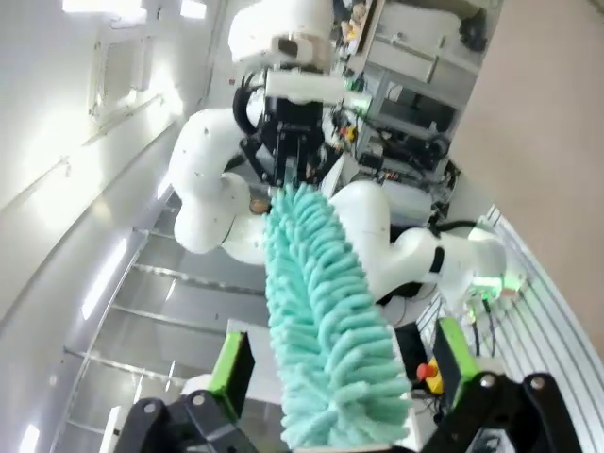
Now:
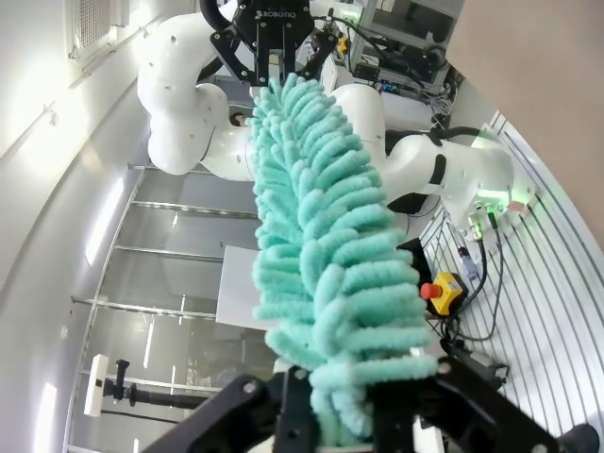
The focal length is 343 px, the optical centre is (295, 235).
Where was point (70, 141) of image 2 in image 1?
[81, 194]
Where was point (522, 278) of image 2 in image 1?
[513, 357]
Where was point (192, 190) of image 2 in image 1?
[192, 259]
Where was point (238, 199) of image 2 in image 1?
[238, 273]
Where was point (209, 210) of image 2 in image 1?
[208, 282]
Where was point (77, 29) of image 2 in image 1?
[100, 88]
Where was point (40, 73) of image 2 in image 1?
[60, 121]
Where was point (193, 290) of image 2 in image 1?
[183, 357]
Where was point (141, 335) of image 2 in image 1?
[128, 394]
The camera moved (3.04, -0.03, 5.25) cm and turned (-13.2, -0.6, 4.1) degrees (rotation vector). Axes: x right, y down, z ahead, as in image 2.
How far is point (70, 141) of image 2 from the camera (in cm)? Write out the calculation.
Same point in image 1: (81, 194)
Lens distortion: too large to triangulate
Depth ~ 225.4 cm
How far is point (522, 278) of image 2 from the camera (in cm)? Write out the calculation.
Same point in image 1: (513, 357)
Lens distortion: too large to triangulate
Depth ~ 46.3 cm
